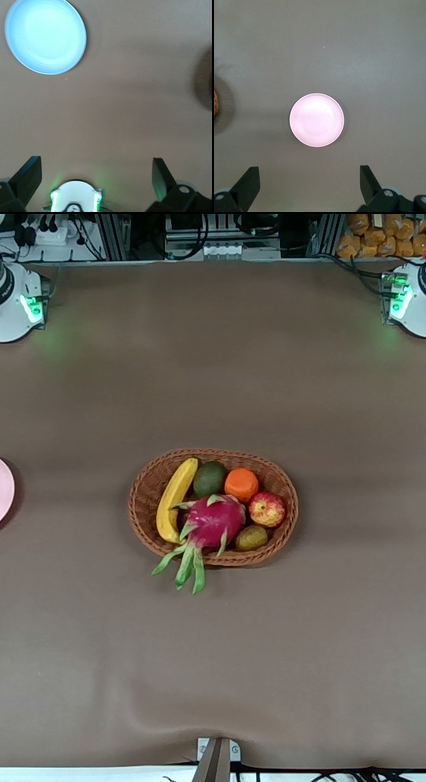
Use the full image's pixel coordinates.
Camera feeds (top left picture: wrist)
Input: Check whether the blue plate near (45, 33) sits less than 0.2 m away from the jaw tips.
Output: no
